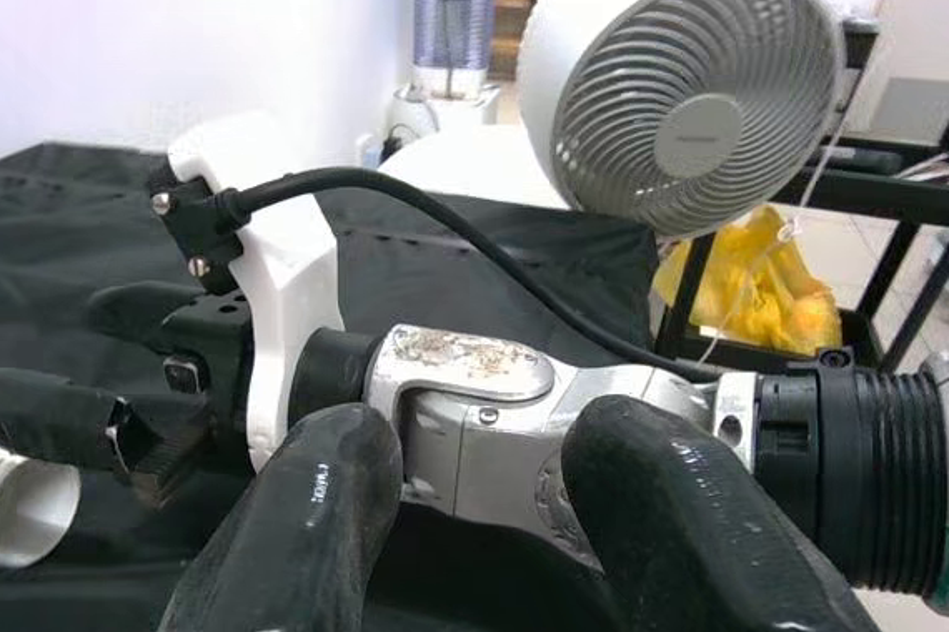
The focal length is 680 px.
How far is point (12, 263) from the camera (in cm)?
43.6
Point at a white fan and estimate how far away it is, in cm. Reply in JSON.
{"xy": [683, 95], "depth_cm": 51.3}
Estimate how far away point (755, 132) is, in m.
0.533
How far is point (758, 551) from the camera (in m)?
0.062
